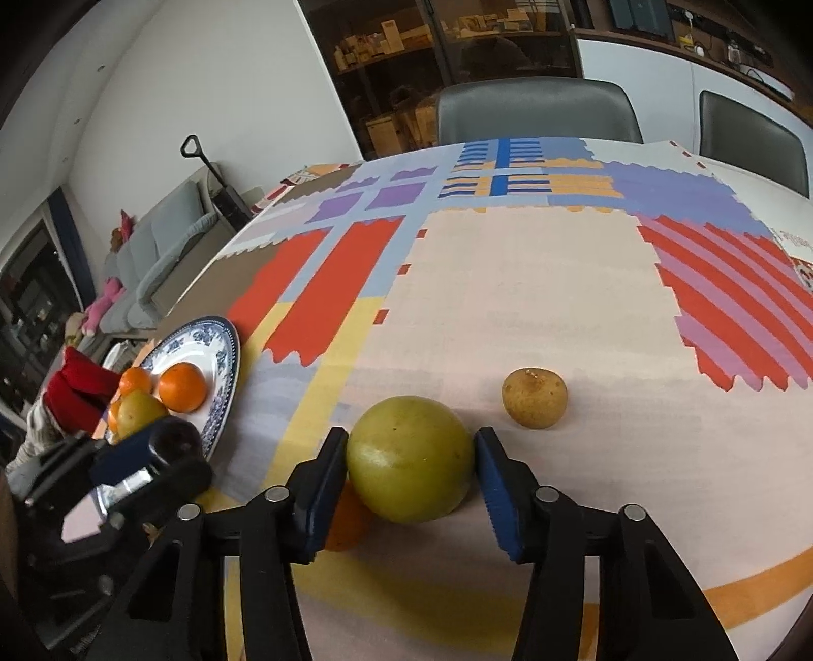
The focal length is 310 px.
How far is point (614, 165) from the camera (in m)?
0.27
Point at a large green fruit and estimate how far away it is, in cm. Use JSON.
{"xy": [410, 458], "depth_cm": 9.3}
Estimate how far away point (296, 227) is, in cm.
36.2
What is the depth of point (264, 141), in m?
1.32
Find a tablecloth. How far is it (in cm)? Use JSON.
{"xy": [534, 285], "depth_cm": 18.1}
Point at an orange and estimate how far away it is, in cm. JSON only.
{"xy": [346, 524], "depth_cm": 9.9}
